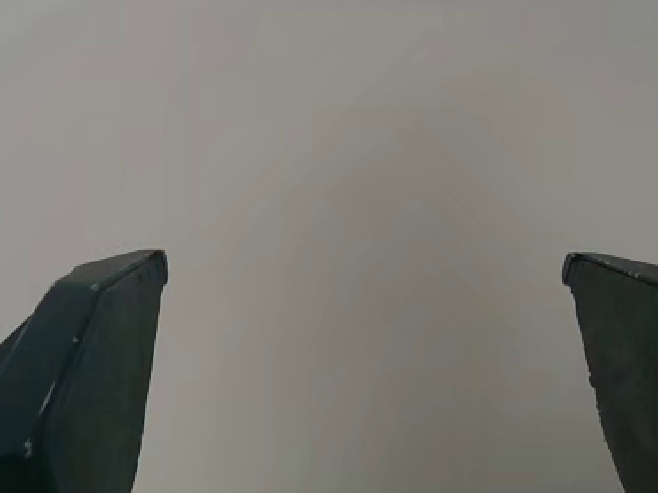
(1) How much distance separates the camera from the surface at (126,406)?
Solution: roughly 81 millimeters
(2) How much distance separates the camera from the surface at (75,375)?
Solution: roughly 66 millimeters
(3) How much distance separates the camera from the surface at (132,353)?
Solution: roughly 84 millimeters
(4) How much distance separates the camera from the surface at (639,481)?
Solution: roughly 83 millimeters
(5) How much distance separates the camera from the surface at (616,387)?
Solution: roughly 90 millimeters
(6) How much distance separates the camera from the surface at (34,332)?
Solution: roughly 69 millimeters
